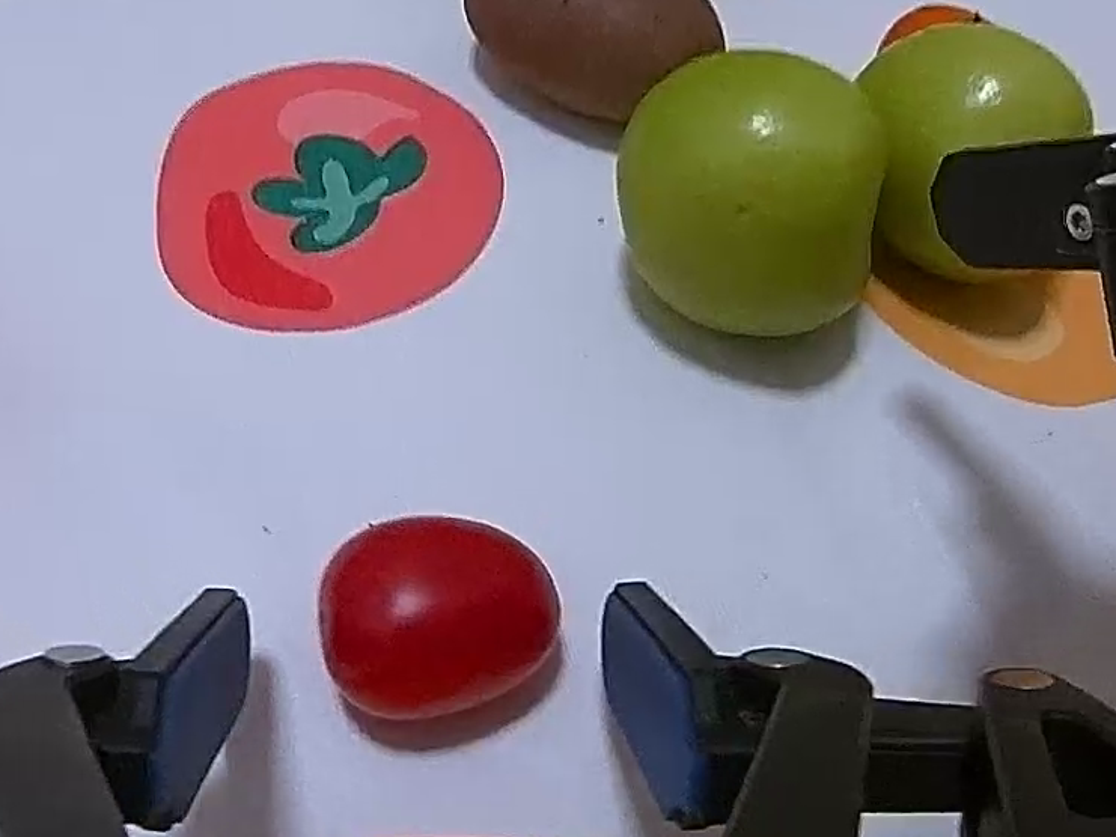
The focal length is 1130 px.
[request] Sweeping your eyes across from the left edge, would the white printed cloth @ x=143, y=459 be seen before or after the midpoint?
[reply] before
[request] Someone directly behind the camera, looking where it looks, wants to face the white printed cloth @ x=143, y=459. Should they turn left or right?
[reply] left
